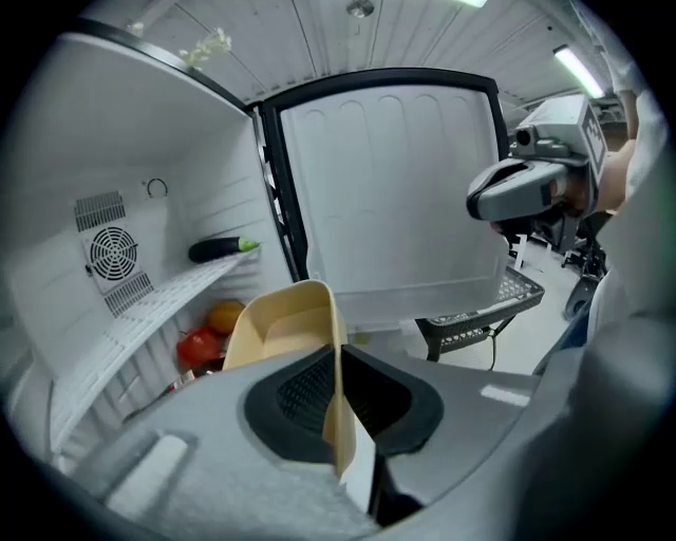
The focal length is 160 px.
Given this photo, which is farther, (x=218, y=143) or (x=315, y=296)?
(x=218, y=143)

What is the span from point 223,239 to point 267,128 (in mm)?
216

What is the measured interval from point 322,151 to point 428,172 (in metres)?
0.170

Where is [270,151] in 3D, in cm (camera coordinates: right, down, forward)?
(-11.1, -19.4, 21.9)

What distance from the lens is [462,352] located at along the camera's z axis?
64.6 centimetres

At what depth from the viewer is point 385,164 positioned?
21.7 cm

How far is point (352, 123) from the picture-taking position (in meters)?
0.195

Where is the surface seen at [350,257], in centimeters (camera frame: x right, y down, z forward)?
(2.2, -2.0, 29.3)

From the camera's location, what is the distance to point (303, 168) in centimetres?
23.3

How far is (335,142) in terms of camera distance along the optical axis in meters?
0.212

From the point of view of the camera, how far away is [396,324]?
335mm

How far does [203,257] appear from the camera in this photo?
260mm

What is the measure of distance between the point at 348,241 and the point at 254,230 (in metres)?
0.179

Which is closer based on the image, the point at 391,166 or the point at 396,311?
the point at 391,166

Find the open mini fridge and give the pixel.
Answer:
(128, 128)

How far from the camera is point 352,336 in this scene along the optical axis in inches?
13.24

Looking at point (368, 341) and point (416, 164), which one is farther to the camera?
point (368, 341)

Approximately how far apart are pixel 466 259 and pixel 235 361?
15.08 inches
